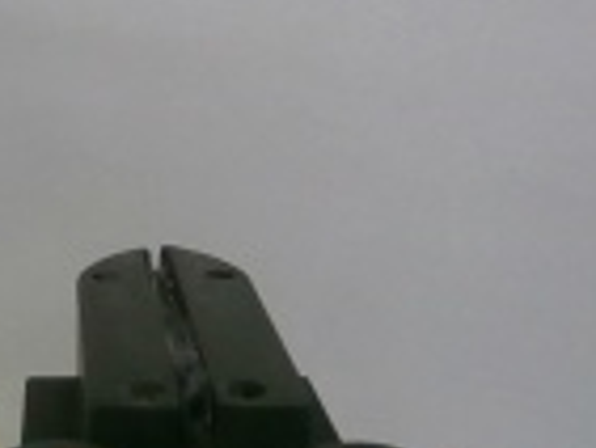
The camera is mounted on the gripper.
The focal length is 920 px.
Q1. whats closer to the camera the spot at pixel (450, 255) or the spot at pixel (483, 14)
Tell me briefly.
A1. The spot at pixel (450, 255) is closest.

Q2. Could you estimate how far the spot at pixel (361, 403) is from the camera (cm)? Tell me briefly.
A2. Roughly 19.4 centimeters from the viewpoint.

Q3. i need the depth for the spot at pixel (530, 365)
Use cm. Tell me briefly.
A3. Roughly 20.2 centimeters.

Q4. Need the farther of the spot at pixel (298, 95) and the spot at pixel (382, 369) from the camera. Tell me briefly.
A4. The spot at pixel (298, 95) is farther.

Q5. Find the depth of the spot at pixel (183, 200). Use cm. Tell me briefly.
A5. Looks like 21.2 centimeters.

Q6. distance the spot at pixel (382, 369) and the spot at pixel (483, 14)
Use cm. Tell me briefly.
A6. Close to 9.9 centimeters.

